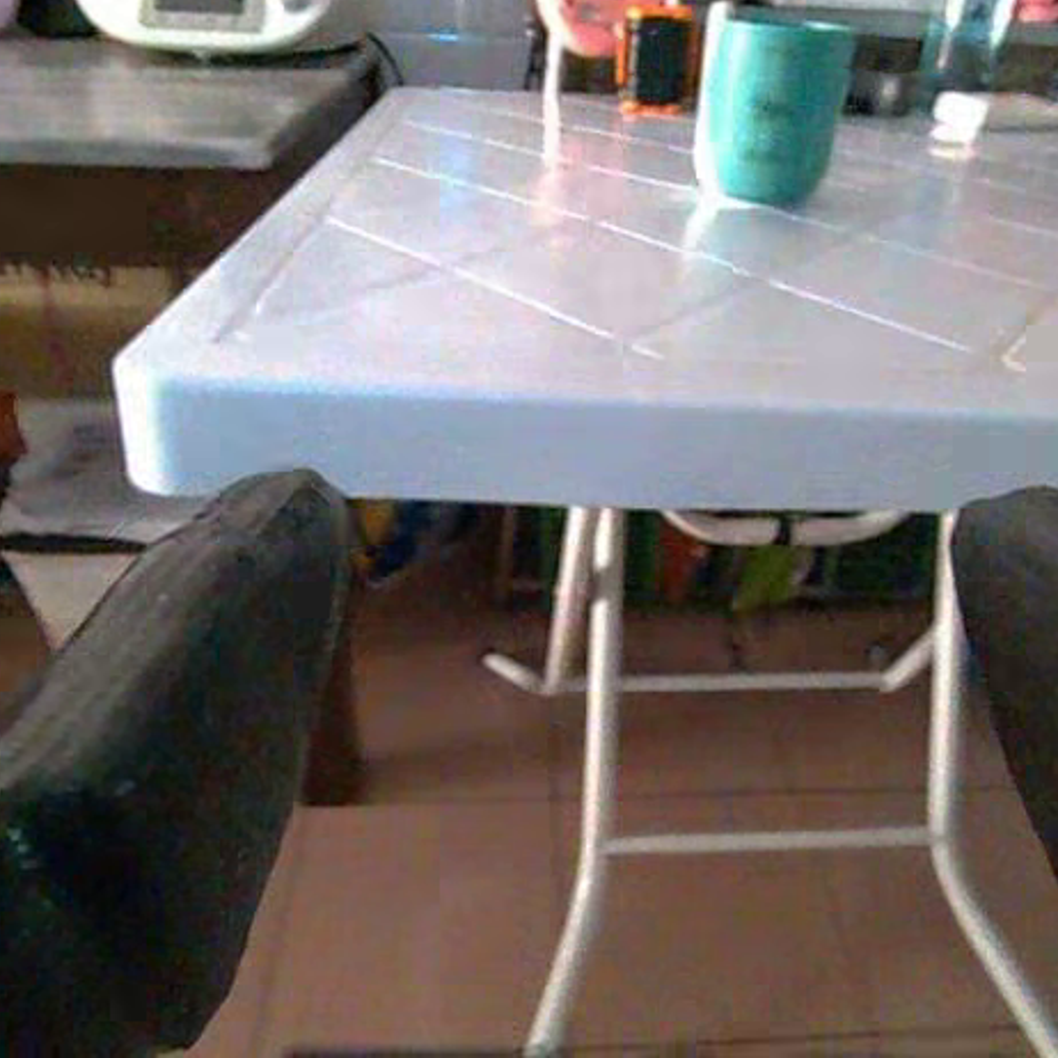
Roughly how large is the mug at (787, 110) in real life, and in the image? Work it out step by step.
Actual size: about 7.4 cm
Endpoints: (701, 95), (836, 119)
Size in pixels = sqrt((836 - 701)^2 + (119 - 95)^2) = 137 px
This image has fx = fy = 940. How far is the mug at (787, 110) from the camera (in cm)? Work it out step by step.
Distance from the camera = focal length * actual size / size in pixels = 940 * 7.4 / 137 = 50.8 cm
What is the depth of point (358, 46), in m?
1.089
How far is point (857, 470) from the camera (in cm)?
30.6
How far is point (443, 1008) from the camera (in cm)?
83.3
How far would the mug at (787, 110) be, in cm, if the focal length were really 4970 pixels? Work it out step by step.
Distance from the camera = focal length * actual size / size in pixels = 4970 * 7.4 / 137 = 268.5 cm
